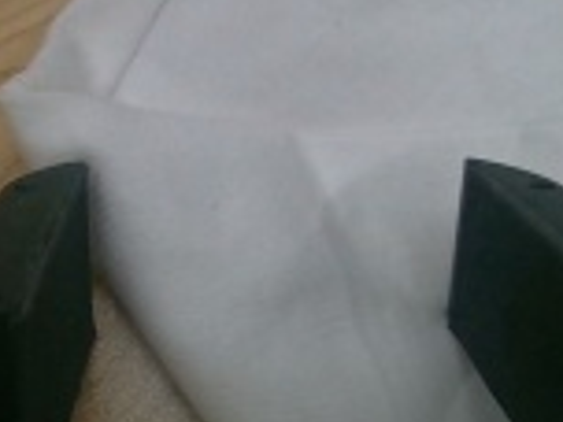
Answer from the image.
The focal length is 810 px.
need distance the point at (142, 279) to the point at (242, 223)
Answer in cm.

About 1.3 centimeters.

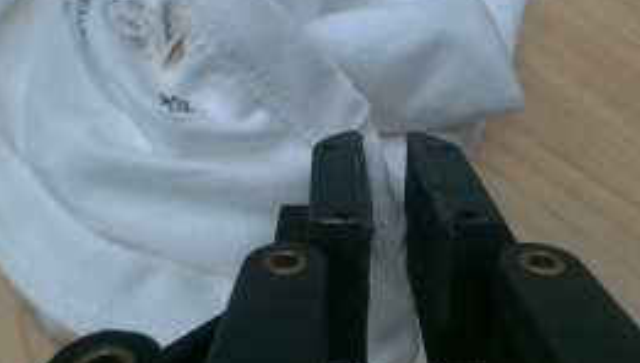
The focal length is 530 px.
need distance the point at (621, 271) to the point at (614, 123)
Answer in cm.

About 4.4 centimeters.

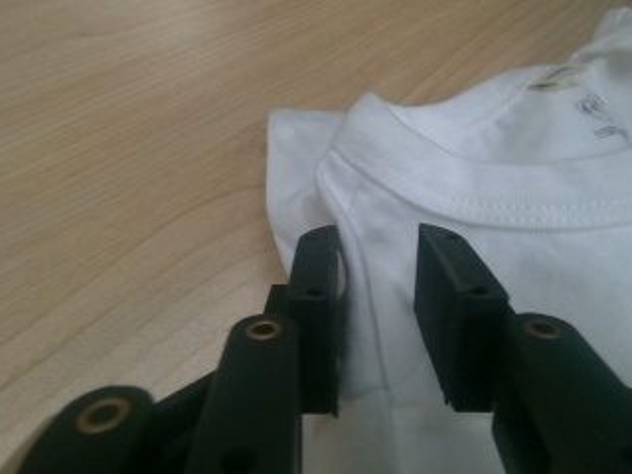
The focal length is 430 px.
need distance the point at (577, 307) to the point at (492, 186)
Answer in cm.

About 5.1 centimeters.

